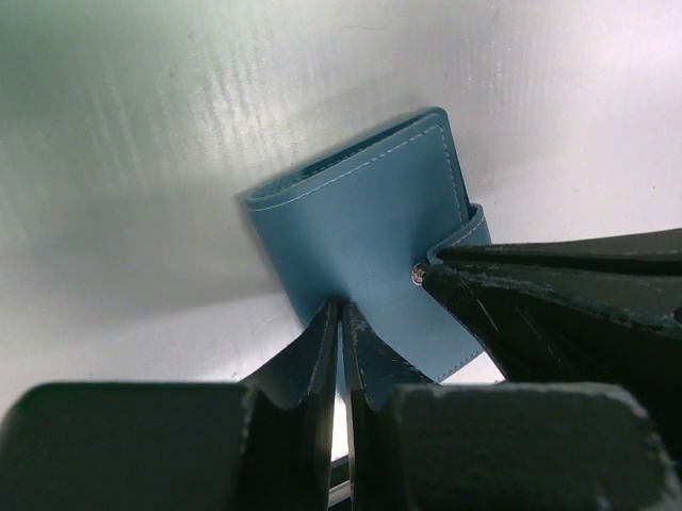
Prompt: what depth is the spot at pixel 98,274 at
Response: 13.0 cm

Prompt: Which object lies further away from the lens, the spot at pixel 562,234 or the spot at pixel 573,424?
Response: the spot at pixel 562,234

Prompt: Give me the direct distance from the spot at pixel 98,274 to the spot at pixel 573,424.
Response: 13.5 cm

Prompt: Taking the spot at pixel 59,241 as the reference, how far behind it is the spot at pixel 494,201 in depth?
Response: 5.3 cm

